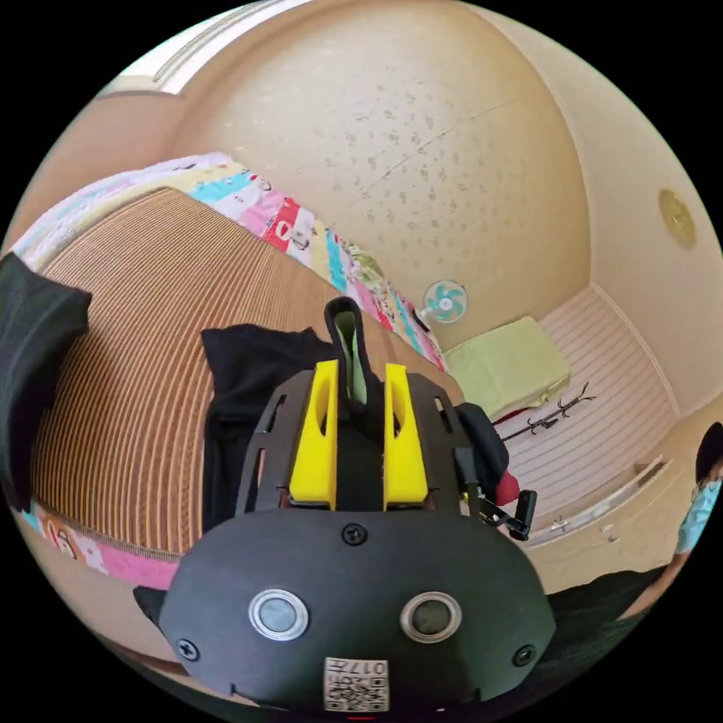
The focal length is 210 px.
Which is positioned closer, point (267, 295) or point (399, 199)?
point (267, 295)

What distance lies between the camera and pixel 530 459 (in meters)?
1.890

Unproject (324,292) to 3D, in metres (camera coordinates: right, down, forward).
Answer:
(-0.153, -0.276, 0.742)

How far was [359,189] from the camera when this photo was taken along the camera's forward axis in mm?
1093

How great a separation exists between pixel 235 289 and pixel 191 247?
174mm

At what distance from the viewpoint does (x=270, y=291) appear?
51.5cm

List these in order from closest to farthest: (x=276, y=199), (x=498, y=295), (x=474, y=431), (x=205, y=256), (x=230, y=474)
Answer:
(x=230, y=474) → (x=205, y=256) → (x=474, y=431) → (x=276, y=199) → (x=498, y=295)

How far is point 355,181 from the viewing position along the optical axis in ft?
3.427

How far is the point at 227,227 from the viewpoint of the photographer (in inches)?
19.64

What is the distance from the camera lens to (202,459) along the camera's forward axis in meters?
0.219

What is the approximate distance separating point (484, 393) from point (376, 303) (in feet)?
5.505

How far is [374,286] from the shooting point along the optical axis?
127.6 cm

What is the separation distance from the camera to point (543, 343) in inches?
75.98

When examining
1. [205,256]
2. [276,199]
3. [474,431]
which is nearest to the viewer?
[205,256]

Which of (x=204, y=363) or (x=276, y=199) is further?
(x=276, y=199)

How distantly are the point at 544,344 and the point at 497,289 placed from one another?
873mm

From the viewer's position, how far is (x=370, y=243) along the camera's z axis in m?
1.410

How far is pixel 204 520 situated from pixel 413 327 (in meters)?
1.513

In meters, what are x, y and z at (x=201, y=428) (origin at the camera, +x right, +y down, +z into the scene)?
(-0.232, 0.086, 0.240)

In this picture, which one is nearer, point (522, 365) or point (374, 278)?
point (374, 278)

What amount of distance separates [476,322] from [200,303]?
2.510 meters

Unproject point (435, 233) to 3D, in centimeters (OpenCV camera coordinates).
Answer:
(53.8, -103.3, 139.9)

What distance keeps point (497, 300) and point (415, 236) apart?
48.55 inches
